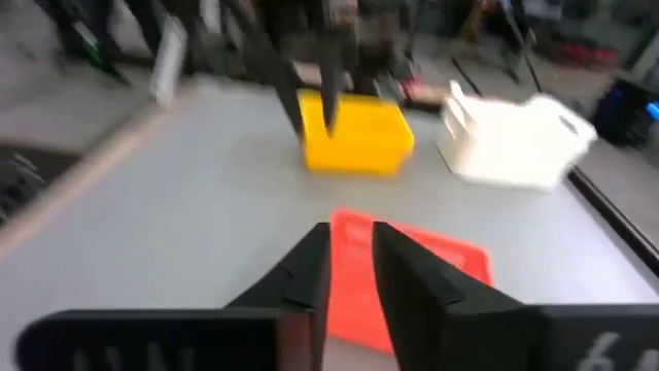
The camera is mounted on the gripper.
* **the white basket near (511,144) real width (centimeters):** 12.1
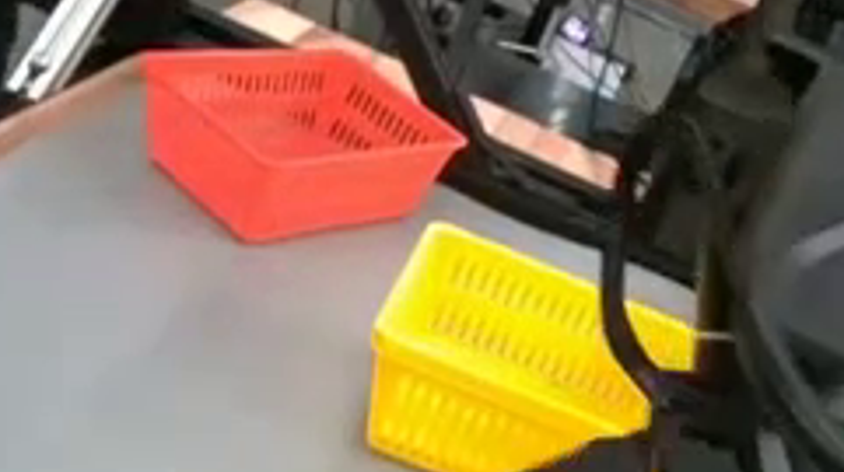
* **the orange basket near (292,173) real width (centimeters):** 17.1
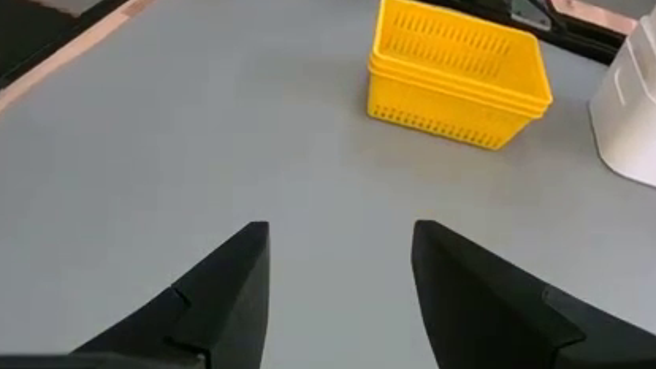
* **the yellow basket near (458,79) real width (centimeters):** 14.6
